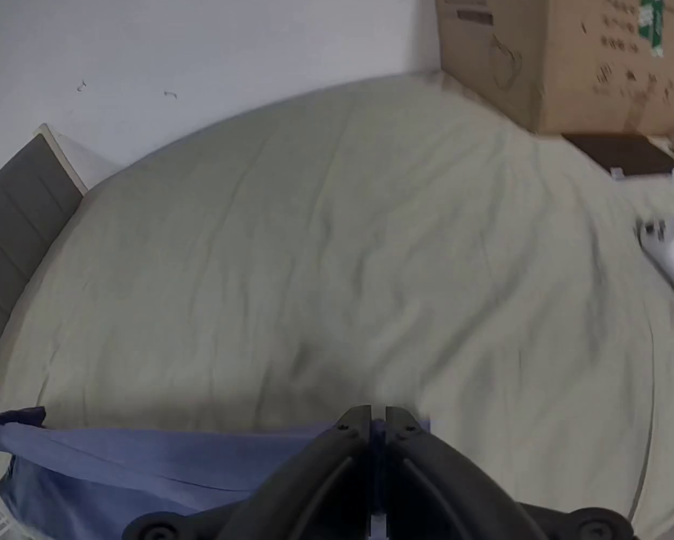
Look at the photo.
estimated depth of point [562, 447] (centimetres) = 16
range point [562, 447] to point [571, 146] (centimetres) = 51
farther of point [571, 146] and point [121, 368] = point [571, 146]
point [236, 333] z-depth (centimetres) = 32
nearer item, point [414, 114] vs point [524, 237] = point [524, 237]
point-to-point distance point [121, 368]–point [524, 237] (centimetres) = 53
